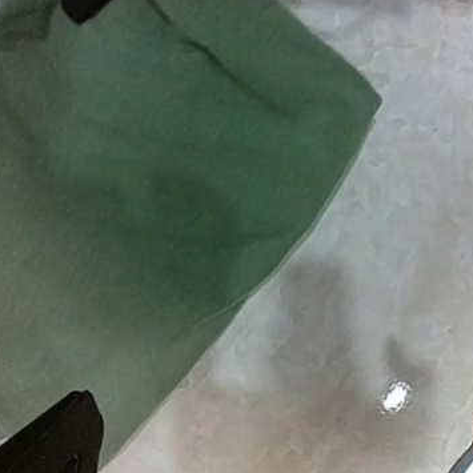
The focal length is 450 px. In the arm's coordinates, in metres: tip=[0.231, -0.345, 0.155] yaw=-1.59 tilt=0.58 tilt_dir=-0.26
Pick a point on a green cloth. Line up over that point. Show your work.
Green cloth: at (84, 191)
Where the gripper would land: (244, 322)
Error right in the image ≈ -0.091 m
Error up in the image ≈ 0.071 m
Image right, in the arm's axes = (cos(yaw), sin(yaw)) = (cos(-1.59), sin(-1.59)) = (-0.019, -1.000)
Image up, in the arm's axes = (-sin(yaw), cos(yaw)) = (1.000, -0.019)
Move = error right × image right + error up × image up = -0.091 × (-0.019, -1.000) + 0.071 × (1.000, -0.019) = (0.073, 0.090) m
Target = tip + move = (0.231, -0.345) + (0.073, 0.090) = (0.304, -0.255) m
Distance to move = √(0.073² + 0.090²) = 0.116 m
Already lined up (within 0.02 m)? 0.116 ≥ 0.02, so no
